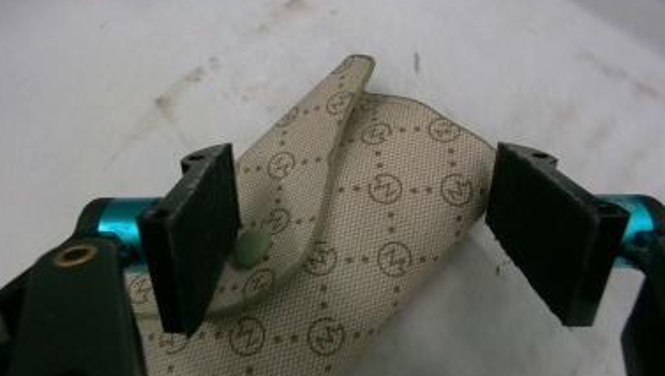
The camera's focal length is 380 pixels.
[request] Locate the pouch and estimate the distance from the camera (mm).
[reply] (383,235), 93 mm
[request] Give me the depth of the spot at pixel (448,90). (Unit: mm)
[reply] 131 mm
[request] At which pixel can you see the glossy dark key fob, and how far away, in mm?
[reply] not visible
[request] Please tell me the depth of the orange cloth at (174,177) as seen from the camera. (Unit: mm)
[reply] no orange cloth visible
